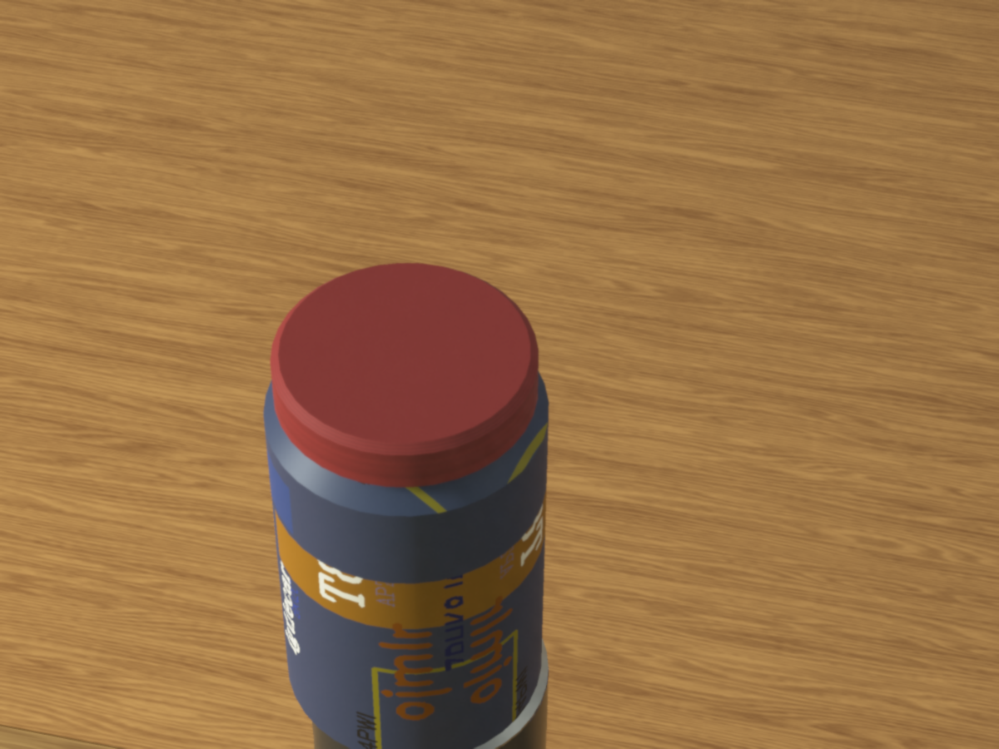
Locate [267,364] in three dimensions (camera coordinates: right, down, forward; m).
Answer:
(-0.187, -0.008, 1.925)

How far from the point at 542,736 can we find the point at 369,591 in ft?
0.366

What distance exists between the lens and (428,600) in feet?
1.890

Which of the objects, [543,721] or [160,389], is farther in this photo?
[160,389]

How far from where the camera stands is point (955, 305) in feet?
6.483

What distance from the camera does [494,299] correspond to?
1.883 feet

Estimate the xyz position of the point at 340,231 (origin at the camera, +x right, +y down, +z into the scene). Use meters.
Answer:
(-0.136, -0.121, 2.034)

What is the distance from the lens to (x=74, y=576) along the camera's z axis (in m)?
1.772

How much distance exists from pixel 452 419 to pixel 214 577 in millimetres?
1249

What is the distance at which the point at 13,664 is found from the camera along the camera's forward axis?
171.6 cm

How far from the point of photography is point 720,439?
6.136 ft

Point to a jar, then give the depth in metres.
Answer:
[409,506], 0.553 metres

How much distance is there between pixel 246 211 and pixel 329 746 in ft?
4.689

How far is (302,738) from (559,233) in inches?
21.79

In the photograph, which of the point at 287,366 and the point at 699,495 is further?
the point at 699,495

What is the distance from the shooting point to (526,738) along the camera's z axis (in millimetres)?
650

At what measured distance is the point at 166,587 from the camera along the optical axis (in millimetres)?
1765
